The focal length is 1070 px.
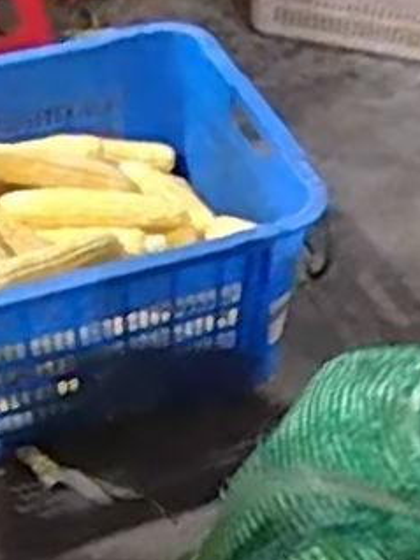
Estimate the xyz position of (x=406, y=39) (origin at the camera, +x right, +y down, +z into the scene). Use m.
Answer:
(0.332, -0.402, 1.890)

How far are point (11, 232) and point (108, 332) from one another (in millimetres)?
194

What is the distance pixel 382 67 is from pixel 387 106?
0.339ft

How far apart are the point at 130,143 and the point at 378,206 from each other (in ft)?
1.457

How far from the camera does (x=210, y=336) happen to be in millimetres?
1242

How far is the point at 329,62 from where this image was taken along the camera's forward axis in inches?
77.44

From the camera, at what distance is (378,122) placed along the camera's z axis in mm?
1862

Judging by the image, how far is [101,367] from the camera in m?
1.213

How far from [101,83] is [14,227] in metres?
0.252

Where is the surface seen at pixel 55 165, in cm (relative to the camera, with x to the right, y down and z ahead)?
(-19.4, -14.1, 136.6)

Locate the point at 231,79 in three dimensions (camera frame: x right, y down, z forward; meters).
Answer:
(0.025, -0.243, 1.357)

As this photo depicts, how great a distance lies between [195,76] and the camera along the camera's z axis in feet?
4.581

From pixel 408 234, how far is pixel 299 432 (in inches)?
48.83

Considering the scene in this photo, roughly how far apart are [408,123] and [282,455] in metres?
1.485

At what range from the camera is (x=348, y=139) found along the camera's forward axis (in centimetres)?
183.5

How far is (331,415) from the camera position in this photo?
0.427 meters

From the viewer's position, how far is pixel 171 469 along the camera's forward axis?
50.58 inches

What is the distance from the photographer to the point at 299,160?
4.066ft
